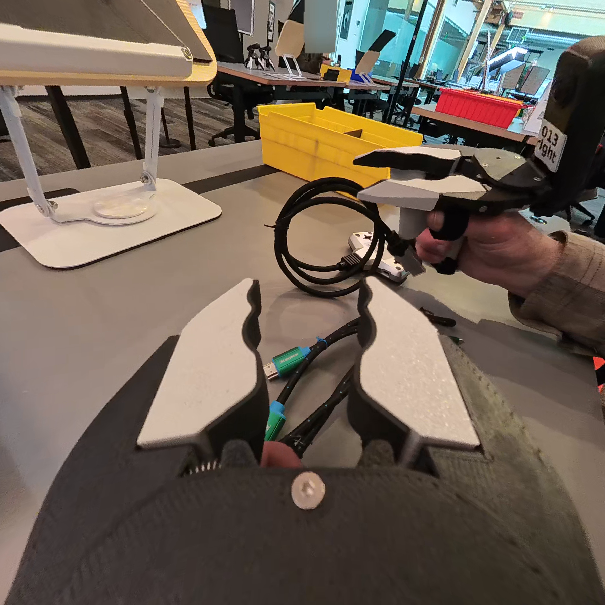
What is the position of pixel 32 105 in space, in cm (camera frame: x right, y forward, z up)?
(-301.4, 309.8, 219.3)

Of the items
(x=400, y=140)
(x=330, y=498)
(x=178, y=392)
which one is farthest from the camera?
(x=400, y=140)

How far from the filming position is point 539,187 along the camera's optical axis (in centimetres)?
21.7

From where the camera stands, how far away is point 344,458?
0.625 ft

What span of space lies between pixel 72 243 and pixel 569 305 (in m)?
0.536

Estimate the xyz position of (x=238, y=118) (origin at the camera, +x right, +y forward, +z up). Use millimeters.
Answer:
(-549, 2328, 1565)

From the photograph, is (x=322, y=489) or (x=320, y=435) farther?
(x=320, y=435)

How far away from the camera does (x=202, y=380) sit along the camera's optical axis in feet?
0.247

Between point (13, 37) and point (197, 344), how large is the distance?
0.957 feet

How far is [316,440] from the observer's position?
197mm

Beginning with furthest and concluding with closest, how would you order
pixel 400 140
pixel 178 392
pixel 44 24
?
pixel 400 140 → pixel 44 24 → pixel 178 392

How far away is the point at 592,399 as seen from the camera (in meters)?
0.252

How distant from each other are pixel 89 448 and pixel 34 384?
0.206 metres

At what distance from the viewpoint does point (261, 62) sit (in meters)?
2.325

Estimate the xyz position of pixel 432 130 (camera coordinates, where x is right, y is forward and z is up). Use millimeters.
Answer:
(812, 1675, 1074)

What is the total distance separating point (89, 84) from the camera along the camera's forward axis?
257 mm

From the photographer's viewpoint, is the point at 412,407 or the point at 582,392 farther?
the point at 582,392

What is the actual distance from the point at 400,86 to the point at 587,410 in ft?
12.827

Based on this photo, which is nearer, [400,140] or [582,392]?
[582,392]

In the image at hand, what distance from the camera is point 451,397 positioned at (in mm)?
69

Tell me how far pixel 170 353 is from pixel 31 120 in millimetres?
4178

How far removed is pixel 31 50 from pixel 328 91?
10.103ft

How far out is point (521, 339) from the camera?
11.88 inches
